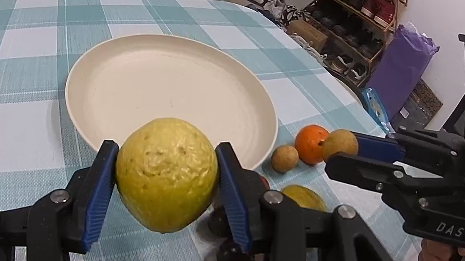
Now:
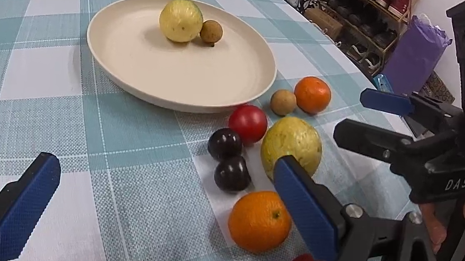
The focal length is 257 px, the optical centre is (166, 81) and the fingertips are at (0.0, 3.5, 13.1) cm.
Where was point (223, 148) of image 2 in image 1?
[225, 226]
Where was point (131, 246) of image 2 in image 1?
out of view
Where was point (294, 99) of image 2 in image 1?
[296, 154]
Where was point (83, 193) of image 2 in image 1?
out of view
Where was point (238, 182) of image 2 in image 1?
out of view
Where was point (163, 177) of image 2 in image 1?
out of view
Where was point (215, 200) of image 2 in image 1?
out of view
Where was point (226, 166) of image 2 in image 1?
[229, 248]
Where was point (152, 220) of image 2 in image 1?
out of view
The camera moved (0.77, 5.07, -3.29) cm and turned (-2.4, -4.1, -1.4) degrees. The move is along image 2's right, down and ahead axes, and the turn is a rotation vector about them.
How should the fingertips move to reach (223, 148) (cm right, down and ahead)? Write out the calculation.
Match in image 1: (225, 226)
Lens distortion: too large to triangulate
Depth by eye ≈ 20.3 cm
Right of the camera ≈ 4.7 cm
Down from the camera ≈ 5.6 cm
From the fingertips = (right, down, depth) - fingertips = (4.7, 5.6, 20.3) - (0.0, 3.5, 13.1) = (4.7, 2.1, 7.2) cm
Between the fingers? no
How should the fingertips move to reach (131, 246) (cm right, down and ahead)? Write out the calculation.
Match in image 1: out of view, so can't triangulate
Depth by eye ≈ 14.8 cm
Right of the camera ≈ -2.4 cm
Down from the camera ≈ 11.3 cm
From the fingertips = (right, down, depth) - fingertips = (-2.4, 11.3, 14.8) - (0.0, 3.5, 13.1) = (-2.4, 7.8, 1.7) cm
Between the fingers? no
